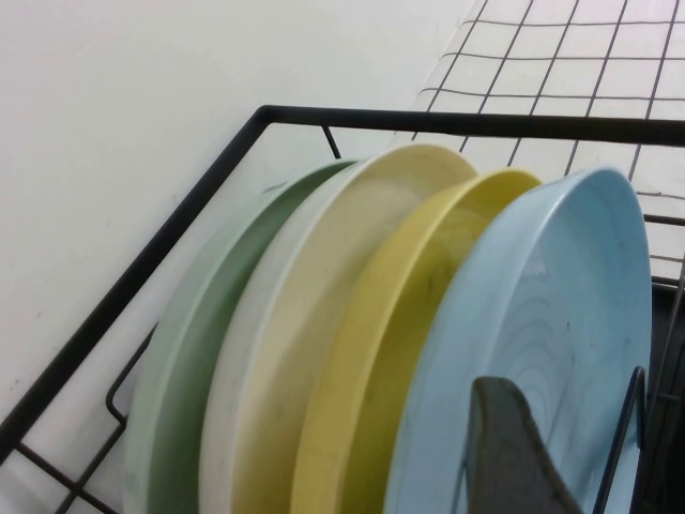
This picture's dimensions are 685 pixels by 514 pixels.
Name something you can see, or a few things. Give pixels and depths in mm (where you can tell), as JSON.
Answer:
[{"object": "green plate", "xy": [204, 322], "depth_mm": 167}, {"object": "blue plate", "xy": [557, 278], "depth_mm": 226}, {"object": "yellow plate", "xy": [428, 278]}, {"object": "cream plate", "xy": [322, 301]}]

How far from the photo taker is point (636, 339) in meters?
0.258

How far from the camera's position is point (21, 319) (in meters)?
0.256

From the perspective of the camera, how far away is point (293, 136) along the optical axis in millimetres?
374

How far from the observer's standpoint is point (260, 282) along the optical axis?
164 millimetres

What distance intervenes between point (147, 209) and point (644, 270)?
0.687ft

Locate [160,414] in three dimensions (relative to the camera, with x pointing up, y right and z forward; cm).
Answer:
(-3.7, -4.5, 15.8)

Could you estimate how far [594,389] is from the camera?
252mm

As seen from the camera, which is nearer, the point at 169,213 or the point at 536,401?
the point at 536,401

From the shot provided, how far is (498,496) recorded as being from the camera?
0.077m

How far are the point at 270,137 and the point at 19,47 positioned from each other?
142 mm

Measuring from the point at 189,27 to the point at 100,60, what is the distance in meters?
0.054

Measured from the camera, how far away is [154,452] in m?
0.158

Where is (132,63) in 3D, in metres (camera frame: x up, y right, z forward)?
(0.086, -0.091, 0.280)

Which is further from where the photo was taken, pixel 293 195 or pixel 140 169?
pixel 140 169

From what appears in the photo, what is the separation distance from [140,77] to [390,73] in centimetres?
23.7

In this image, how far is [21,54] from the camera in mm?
237
